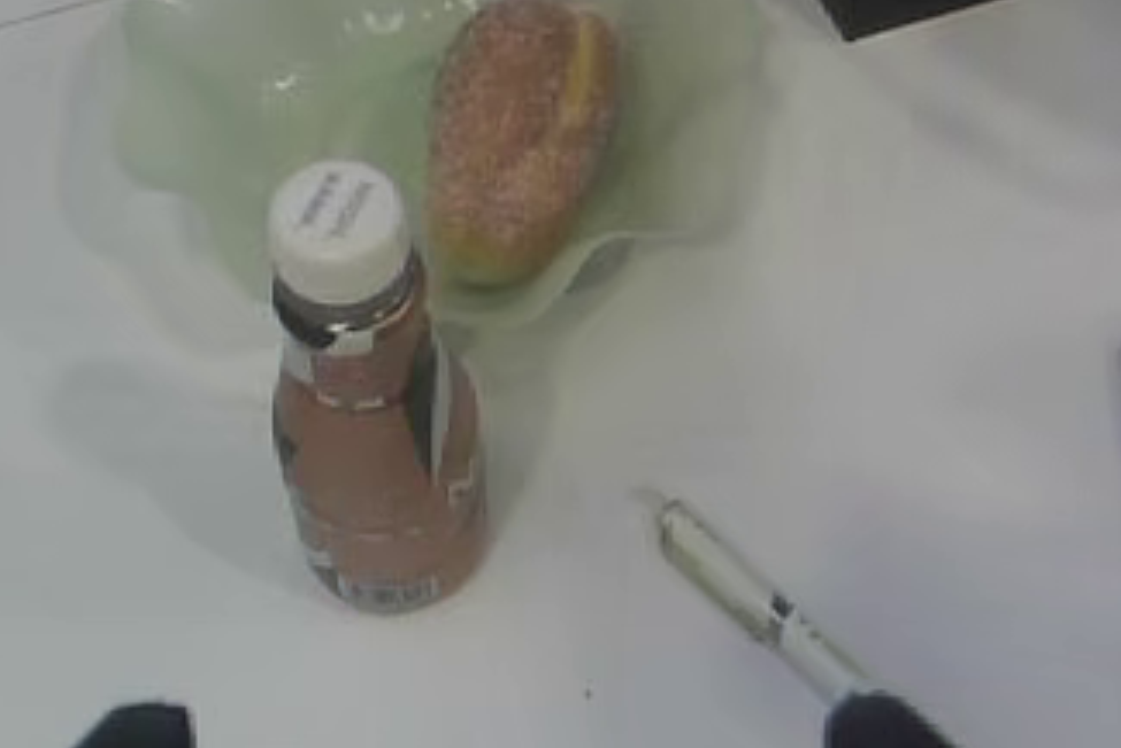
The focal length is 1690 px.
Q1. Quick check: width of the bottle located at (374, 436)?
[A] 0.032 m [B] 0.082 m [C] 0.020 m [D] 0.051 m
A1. [D]

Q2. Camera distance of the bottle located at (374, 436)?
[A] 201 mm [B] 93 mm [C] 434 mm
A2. [C]

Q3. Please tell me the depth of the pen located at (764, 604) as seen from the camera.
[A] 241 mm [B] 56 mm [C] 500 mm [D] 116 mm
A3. [C]

